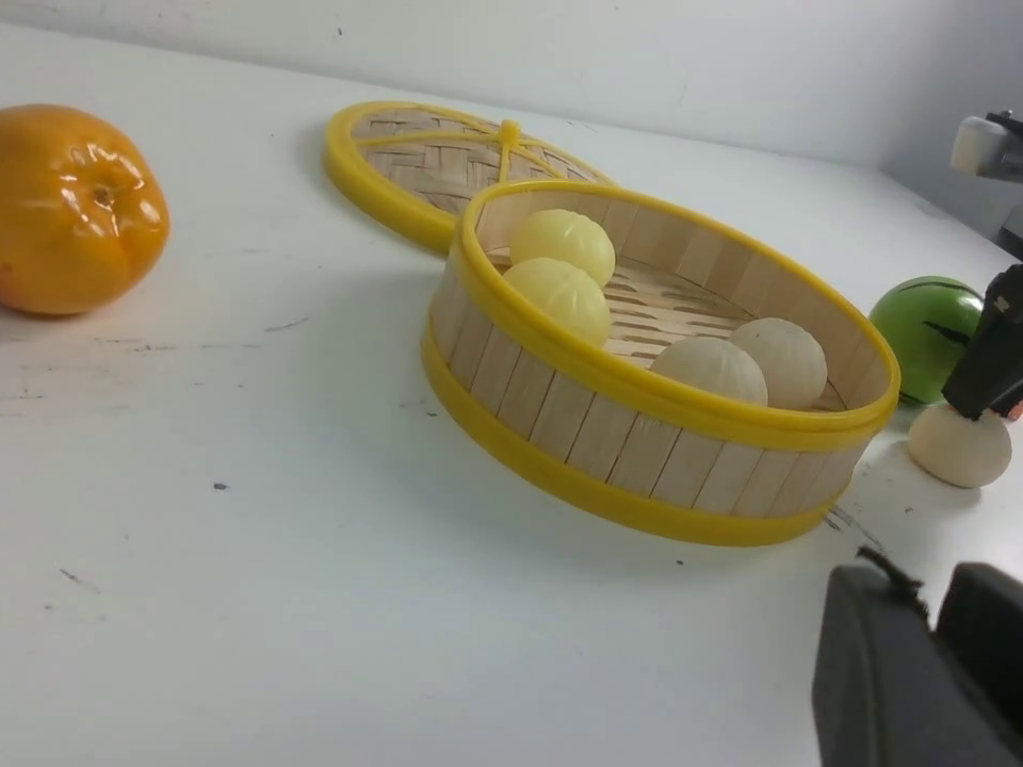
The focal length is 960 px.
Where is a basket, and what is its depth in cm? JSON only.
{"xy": [701, 467], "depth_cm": 37.8}
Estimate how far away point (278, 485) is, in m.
0.345
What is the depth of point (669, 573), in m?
0.376
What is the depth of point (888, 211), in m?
0.995
